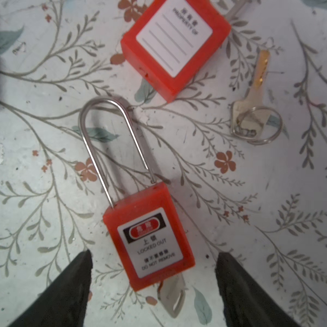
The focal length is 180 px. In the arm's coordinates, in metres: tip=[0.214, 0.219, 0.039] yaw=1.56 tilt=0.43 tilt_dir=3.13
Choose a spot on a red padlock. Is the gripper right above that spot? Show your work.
Red padlock: at (149, 240)
Spot straight below the gripper: (153, 254)
Error right in the picture ≈ -0.002 m
Error up in the picture ≈ 0.008 m
Picture right, in the arm's axes = (cos(yaw), sin(yaw)) = (cos(1.56), sin(1.56)) = (0.011, 1.000)
Picture up, in the arm's axes = (-sin(yaw), cos(yaw)) = (-1.000, 0.011)
Move = error right · picture right + error up · picture up = -0.002 · (0.011, 1.000) + 0.008 · (-1.000, 0.011) = (-0.008, -0.002) m
Goal = tip + move = (0.214, 0.219) + (-0.008, -0.002) = (0.206, 0.217) m
Distance to move = √((-0.008)² + (-0.002)²) = 0.008 m
Lined up (within 0.02 m)? 0.008 < 0.02, so yes
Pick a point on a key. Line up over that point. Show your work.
Key: at (174, 297)
Spot straight below the gripper: (153, 254)
Error right in the picture ≈ 0.013 m
Error up in the picture ≈ -0.030 m
Picture right, in the arm's axes = (cos(yaw), sin(yaw)) = (cos(1.56), sin(1.56)) = (0.011, 1.000)
Picture up, in the arm's axes = (-sin(yaw), cos(yaw)) = (-1.000, 0.011)
Move = error right · picture right + error up · picture up = 0.013 · (0.011, 1.000) + (-0.030) · (-1.000, 0.011) = (0.030, 0.013) m
Goal = tip + move = (0.214, 0.219) + (0.030, 0.013) = (0.244, 0.232) m
Distance to move = √(0.030² + 0.013²) = 0.033 m
Lined up before the move (within 0.02 m)? 0.033 ≥ 0.02, so no
